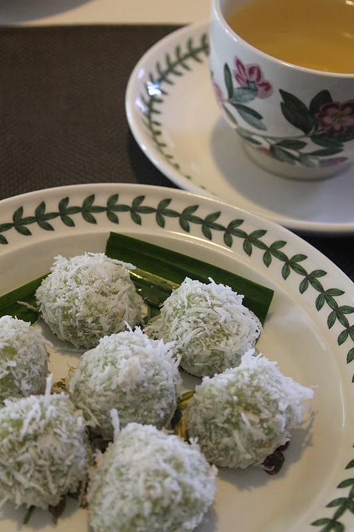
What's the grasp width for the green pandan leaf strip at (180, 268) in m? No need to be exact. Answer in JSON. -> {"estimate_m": 0.02}
